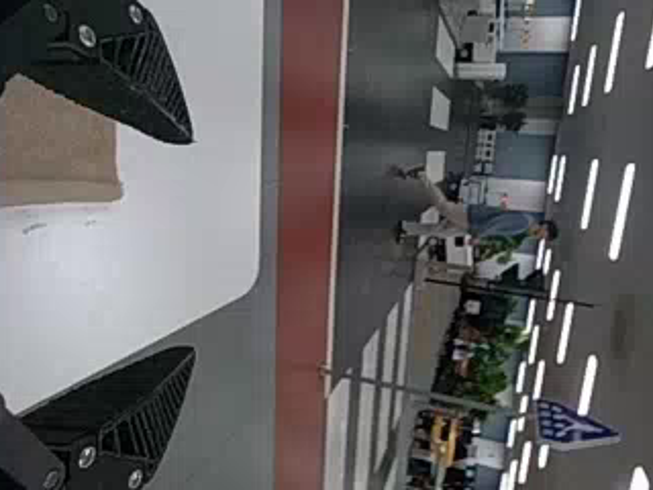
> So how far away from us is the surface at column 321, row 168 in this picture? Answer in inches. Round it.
Around 118 inches.
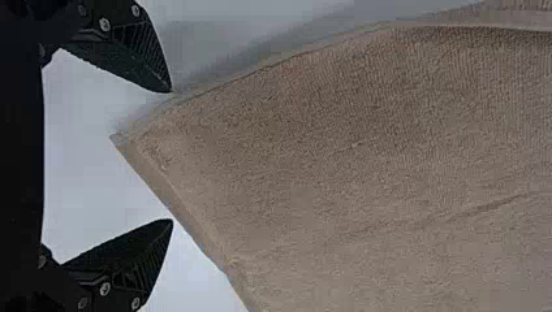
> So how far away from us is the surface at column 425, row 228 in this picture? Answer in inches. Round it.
Around 10 inches.
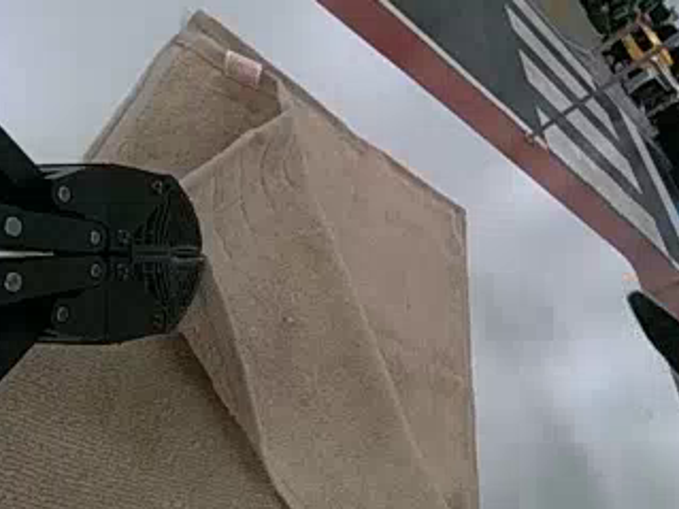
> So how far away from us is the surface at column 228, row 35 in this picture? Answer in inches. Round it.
Around 15 inches.
